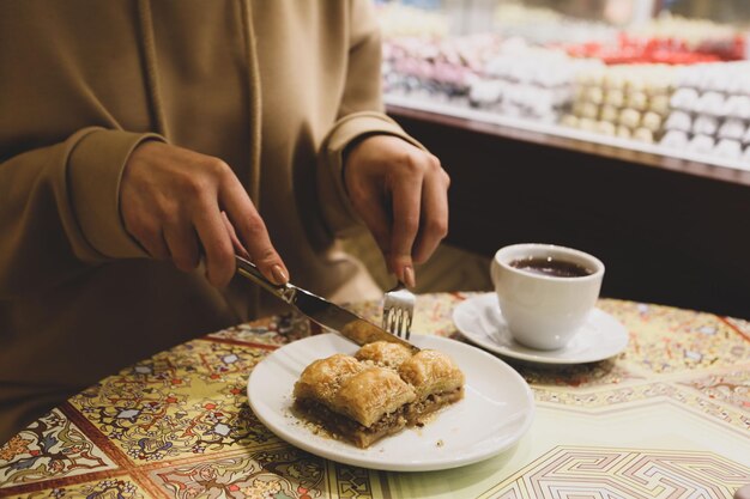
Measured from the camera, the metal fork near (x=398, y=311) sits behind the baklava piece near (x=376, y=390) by 16.0 centimeters.
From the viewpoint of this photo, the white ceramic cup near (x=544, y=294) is 87.8 centimeters away.
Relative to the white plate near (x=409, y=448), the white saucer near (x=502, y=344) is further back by 17.2 centimeters.
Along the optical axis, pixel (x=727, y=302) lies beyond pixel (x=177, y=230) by 42.1 centimeters.
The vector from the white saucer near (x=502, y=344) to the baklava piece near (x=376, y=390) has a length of 20.0 centimeters.
